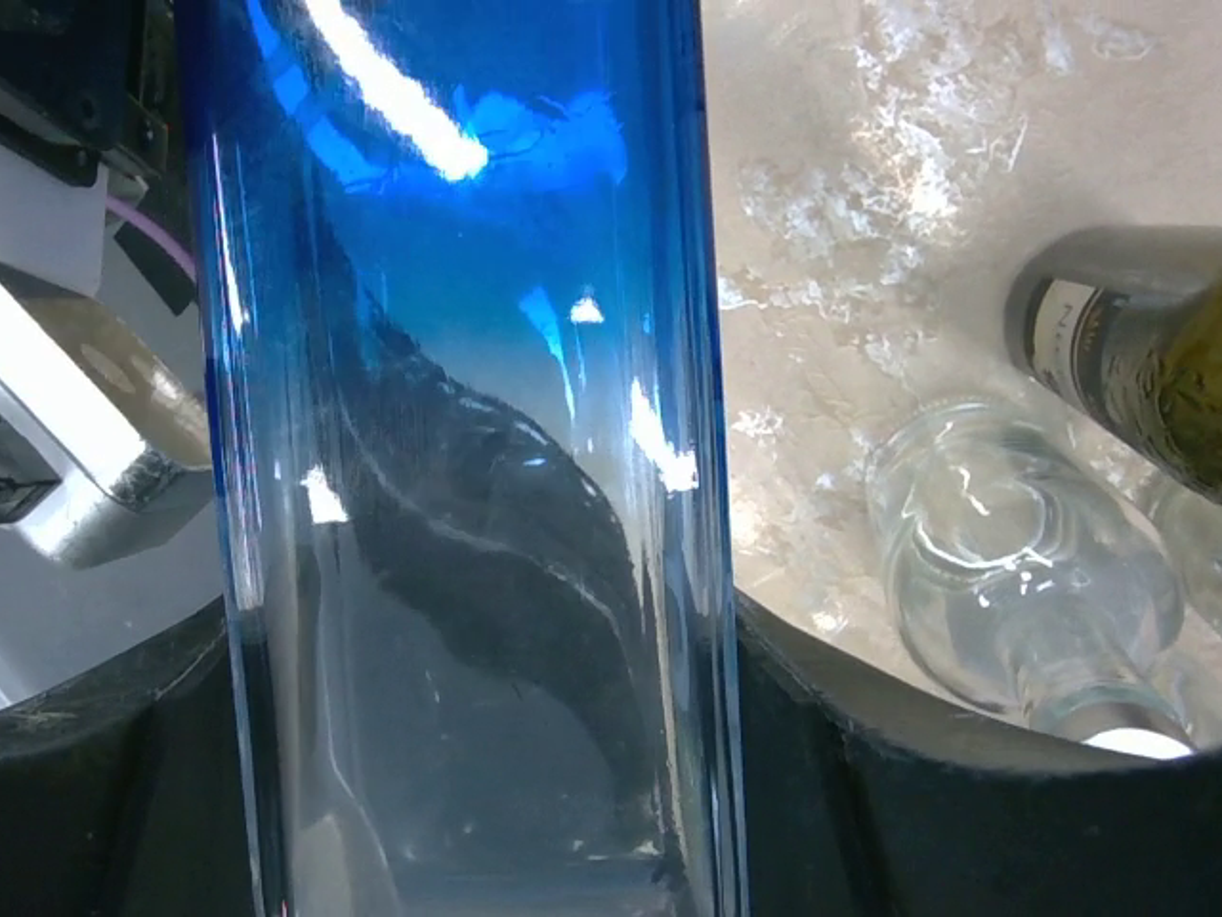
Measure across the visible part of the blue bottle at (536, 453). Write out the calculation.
Real size ≈ 6.3 cm
Opposite edges: (218, 472), (723, 442)
Size in the image = √((723 - 218)² + (472 - 442)²) = 506 px
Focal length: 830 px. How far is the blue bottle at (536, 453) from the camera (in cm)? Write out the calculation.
Depth = focal length · real size / size in the image = 830 · 6.3 / 506 = 10.3 cm
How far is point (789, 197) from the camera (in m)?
0.40
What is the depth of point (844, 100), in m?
0.38
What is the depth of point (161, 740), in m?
0.08
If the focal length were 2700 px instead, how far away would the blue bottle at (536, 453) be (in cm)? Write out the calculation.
Depth = focal length · real size / size in the image = 2700 · 6.3 / 506 = 33.6 cm
